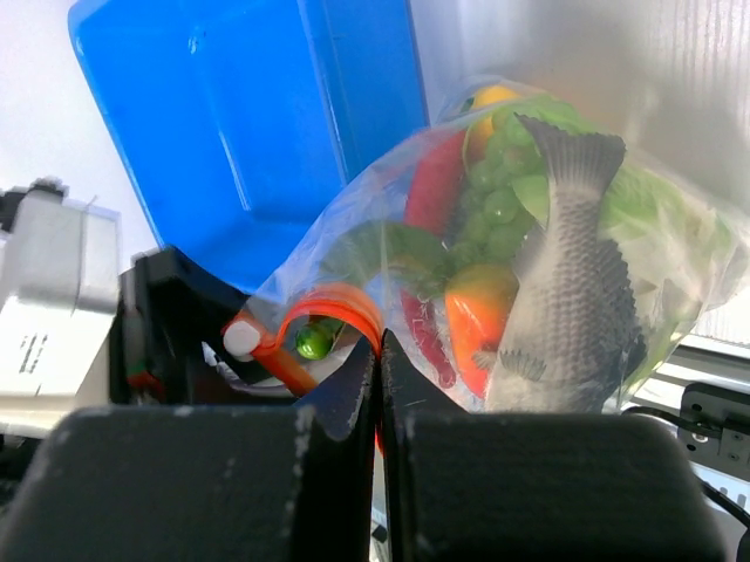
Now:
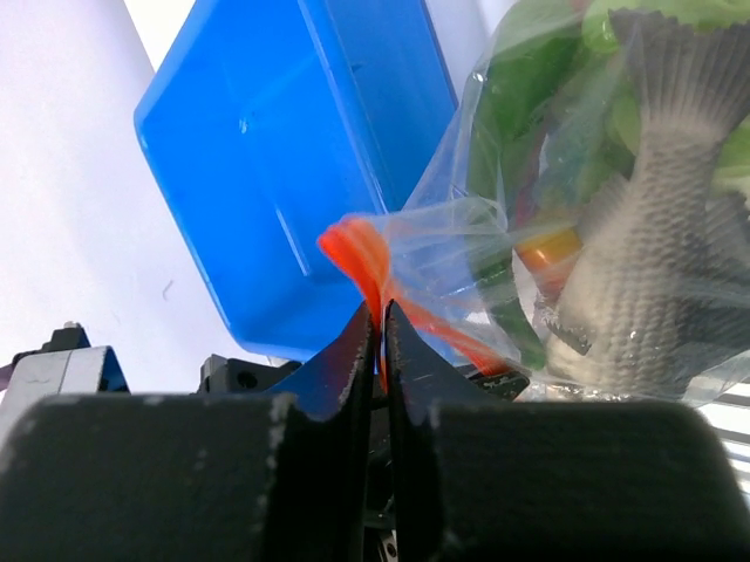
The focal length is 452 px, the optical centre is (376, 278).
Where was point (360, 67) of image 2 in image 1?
[338, 40]
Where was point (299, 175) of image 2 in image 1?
[250, 108]
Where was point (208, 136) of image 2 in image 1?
[152, 49]
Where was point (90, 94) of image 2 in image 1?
out of view
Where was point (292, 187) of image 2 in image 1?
[241, 119]
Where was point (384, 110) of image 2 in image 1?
[356, 85]
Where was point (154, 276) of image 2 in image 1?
[77, 187]
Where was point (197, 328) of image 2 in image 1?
[124, 246]
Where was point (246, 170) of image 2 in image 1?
[192, 92]
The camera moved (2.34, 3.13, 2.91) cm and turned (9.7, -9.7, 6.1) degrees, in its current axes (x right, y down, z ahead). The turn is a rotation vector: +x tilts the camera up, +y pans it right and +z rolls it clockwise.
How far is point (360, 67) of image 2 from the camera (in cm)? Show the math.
Match in image 1: (338, 40)
Lens distortion: small
Without the rotation = (338, 40) rotated by (-9.7, 9.7, -6.1) degrees = (395, 132)
Disparity in y = 132 − 67 = 65 px
Pixels from centre = 132 − 278 = -146 px
Depth = (focal length × move down − pixels from centre × move ahead) / disparity = (452 × 3.13 − (-146) × 2.91) / 65 = (1414.76 − (-424.86)) / 65 = 1839.62 / 65 = 28.3 cm
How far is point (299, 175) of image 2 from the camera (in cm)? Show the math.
Match in image 1: (250, 108)
Lens distortion: small
Without the rotation = (250, 108) rotated by (-9.7, 9.7, -6.1) degrees = (321, 204)
Disparity in y = 204 − 175 = 29 px
Pixels from centre = 204 − 278 = -74 px
Depth = (focal length × move down − pixels from centre × move ahead) / disparity = (452 × 3.13 − (-74) × 2.91) / 29 = (1414.76 − (-215.34)) / 29 = 1630.1 / 29 = 56.2 cm
